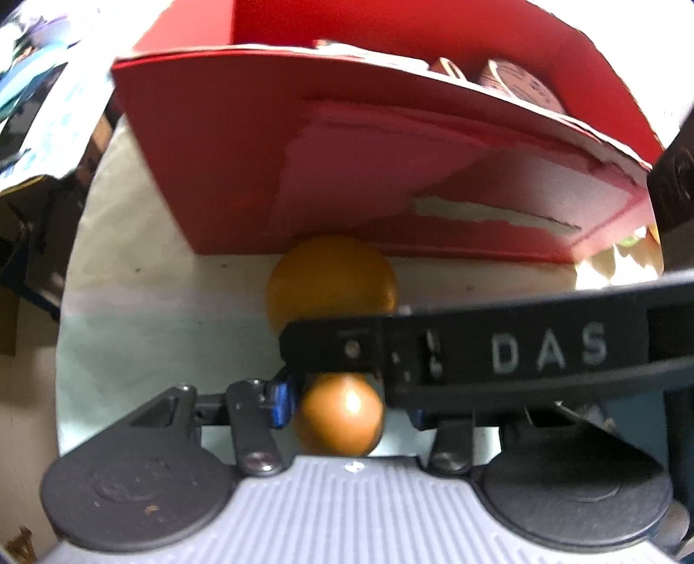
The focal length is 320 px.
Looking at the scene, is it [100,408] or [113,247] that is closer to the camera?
[100,408]

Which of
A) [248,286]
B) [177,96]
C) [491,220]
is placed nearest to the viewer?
[177,96]

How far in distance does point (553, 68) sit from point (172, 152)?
31.5 centimetres

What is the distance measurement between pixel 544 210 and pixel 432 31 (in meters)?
0.194

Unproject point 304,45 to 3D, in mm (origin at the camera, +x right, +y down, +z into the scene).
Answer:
(-45, -204, 212)

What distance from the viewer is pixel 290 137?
98mm

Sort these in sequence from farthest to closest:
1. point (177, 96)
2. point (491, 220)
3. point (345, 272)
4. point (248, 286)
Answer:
point (248, 286), point (491, 220), point (345, 272), point (177, 96)

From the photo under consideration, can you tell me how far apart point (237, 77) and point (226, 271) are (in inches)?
5.28

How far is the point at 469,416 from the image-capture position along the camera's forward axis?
7.8 cm

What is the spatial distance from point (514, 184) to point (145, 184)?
0.783 feet

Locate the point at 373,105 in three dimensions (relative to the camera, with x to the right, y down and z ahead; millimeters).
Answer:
(5, -55, 87)

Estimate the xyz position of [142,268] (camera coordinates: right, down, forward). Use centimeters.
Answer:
(-14.4, -1.4, 18.1)

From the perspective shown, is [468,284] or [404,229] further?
[468,284]

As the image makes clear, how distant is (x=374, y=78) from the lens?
76mm

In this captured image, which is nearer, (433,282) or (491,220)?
(491,220)

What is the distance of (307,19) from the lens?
0.614 feet

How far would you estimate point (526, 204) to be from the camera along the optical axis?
0.145 meters

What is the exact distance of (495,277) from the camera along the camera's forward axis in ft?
0.702

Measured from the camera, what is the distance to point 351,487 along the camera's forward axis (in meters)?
0.053

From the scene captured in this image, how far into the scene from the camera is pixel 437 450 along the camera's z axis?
64mm

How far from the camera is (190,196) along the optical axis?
0.125 m

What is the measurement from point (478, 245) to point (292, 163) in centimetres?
13.0

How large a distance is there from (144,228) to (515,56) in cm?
35.8
